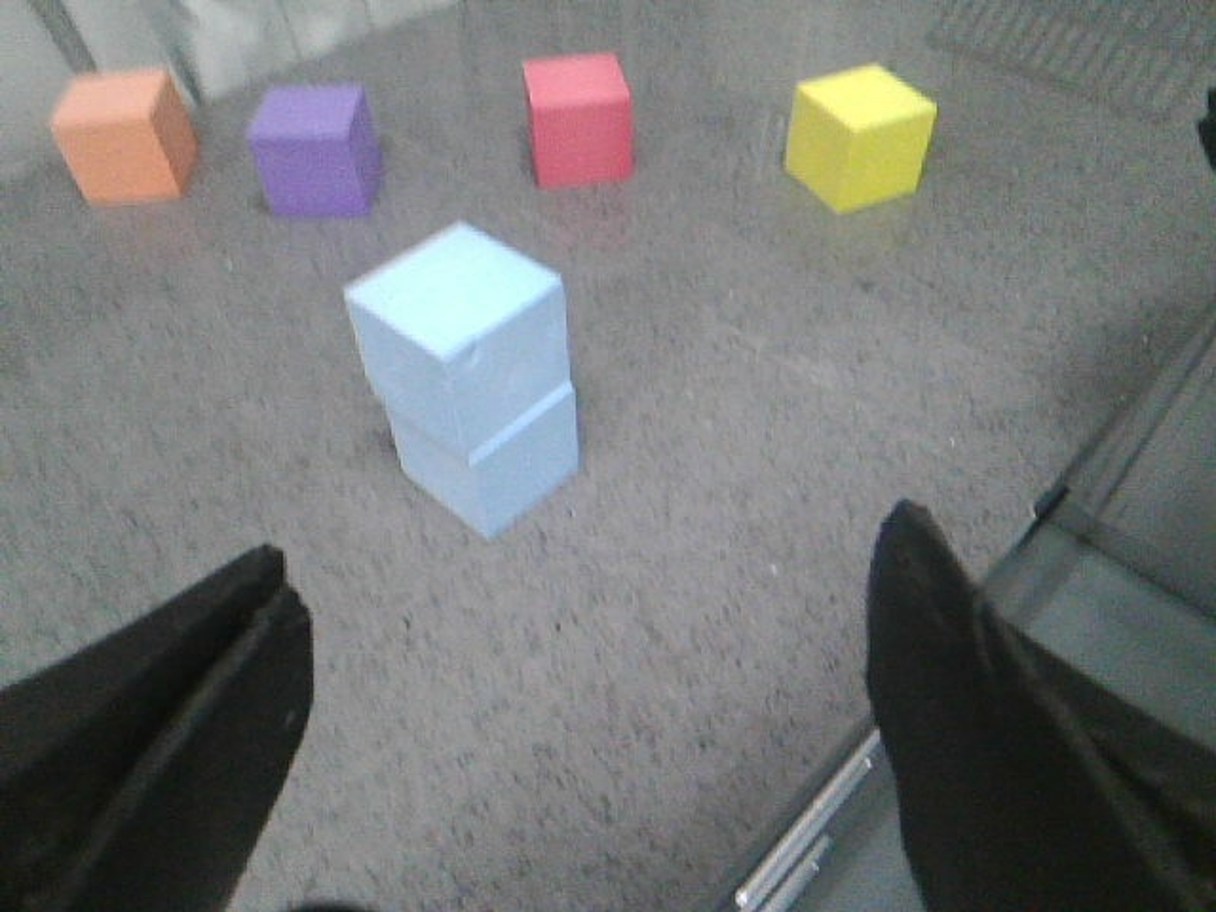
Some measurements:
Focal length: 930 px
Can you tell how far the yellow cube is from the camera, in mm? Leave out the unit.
542
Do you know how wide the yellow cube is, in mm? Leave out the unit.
84
